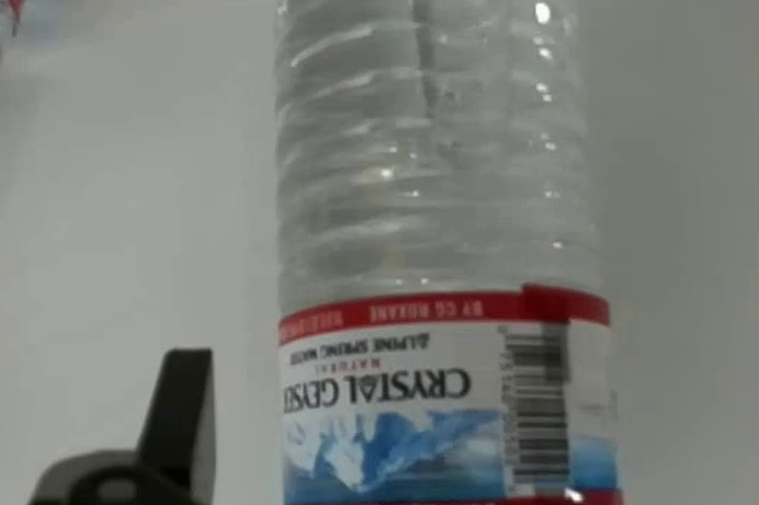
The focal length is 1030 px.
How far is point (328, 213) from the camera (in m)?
0.196
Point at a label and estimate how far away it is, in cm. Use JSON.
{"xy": [447, 415], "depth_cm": 17.8}
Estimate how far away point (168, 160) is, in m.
0.244
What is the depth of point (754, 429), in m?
0.242
